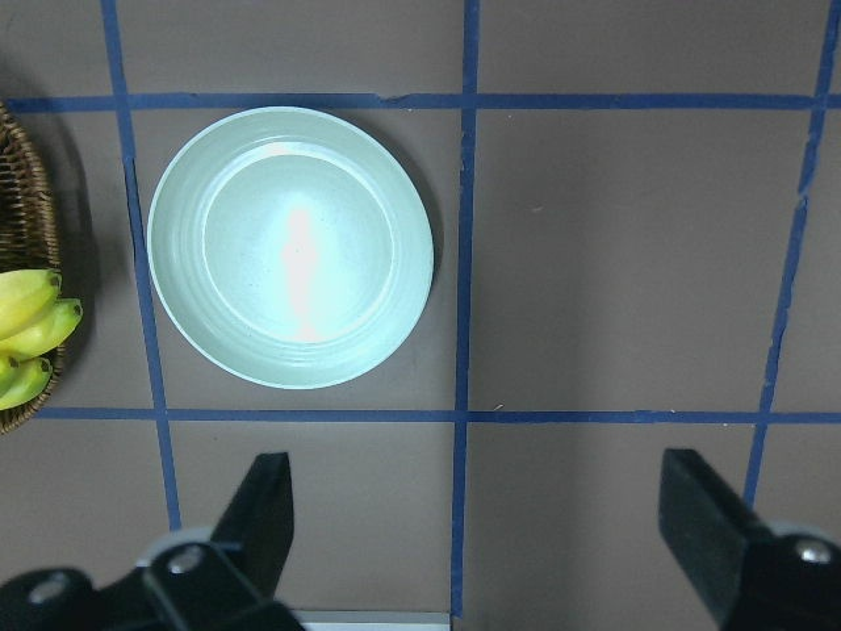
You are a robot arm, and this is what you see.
Going 37 cm along the direction the fingers point: short of the plate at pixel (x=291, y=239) still? -> no
State the lateral offset of the plate with respect to the gripper tips. (Unit: cm) Count right as positive. -> -11.9
Gripper-frame vertical error to the plate? (Unit: cm) Count down as positive. -> -3.2
